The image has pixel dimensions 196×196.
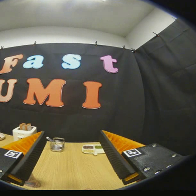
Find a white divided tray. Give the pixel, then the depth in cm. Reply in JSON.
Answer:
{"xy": [93, 149], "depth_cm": 62.9}

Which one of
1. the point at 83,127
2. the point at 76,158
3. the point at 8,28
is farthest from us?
the point at 8,28

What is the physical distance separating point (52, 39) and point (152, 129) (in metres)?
2.12

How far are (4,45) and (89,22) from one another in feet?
5.90

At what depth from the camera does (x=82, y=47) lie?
99.3 centimetres

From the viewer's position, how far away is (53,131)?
77.7 centimetres

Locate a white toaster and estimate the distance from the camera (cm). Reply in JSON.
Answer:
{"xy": [24, 132], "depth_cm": 45.3}

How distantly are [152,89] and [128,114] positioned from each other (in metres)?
0.37

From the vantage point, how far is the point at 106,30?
6.465 ft

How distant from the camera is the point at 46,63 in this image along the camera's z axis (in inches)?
33.50

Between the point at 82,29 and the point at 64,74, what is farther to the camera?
the point at 82,29

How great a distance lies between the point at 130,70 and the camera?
1049 mm

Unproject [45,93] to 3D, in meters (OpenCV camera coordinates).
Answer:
(-0.435, -0.048, 0.806)

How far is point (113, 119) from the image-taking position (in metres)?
0.94

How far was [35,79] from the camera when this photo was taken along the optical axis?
0.80 meters

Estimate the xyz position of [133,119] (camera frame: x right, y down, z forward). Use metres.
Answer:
(0.360, 0.233, 0.972)

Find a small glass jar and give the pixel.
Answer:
[57, 144]

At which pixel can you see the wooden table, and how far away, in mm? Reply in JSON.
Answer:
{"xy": [69, 168], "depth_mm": 364}

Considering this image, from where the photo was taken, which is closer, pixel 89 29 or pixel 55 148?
pixel 55 148

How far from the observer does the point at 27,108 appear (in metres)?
0.74

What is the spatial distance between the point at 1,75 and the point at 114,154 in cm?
117.6
